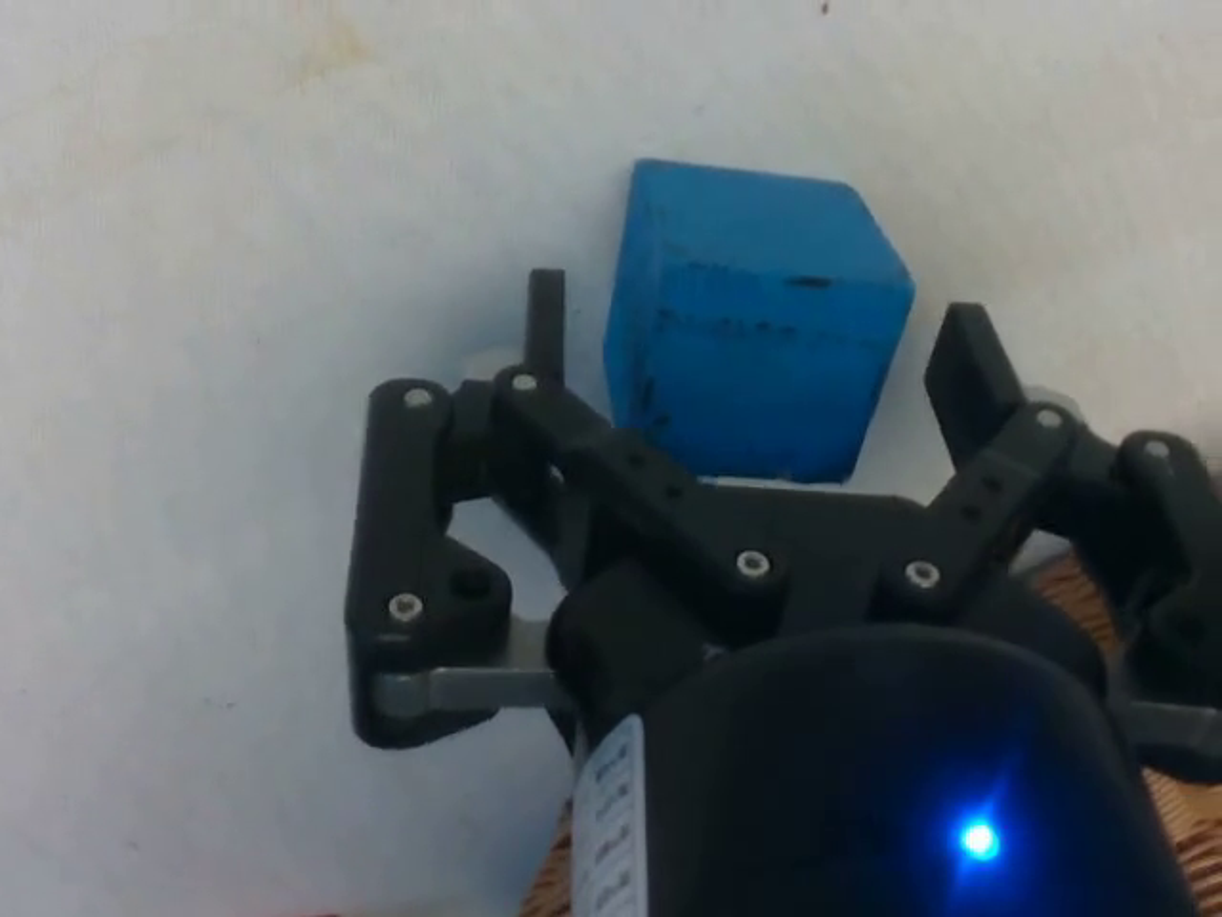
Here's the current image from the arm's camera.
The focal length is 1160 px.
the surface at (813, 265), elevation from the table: 46 mm
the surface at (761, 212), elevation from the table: 24 mm
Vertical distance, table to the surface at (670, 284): 50 mm
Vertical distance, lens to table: 242 mm
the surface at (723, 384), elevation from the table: 50 mm
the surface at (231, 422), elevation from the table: 0 mm
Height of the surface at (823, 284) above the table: 50 mm
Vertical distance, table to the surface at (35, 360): 0 mm
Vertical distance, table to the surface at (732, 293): 50 mm
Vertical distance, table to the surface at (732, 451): 51 mm
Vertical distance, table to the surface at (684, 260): 49 mm
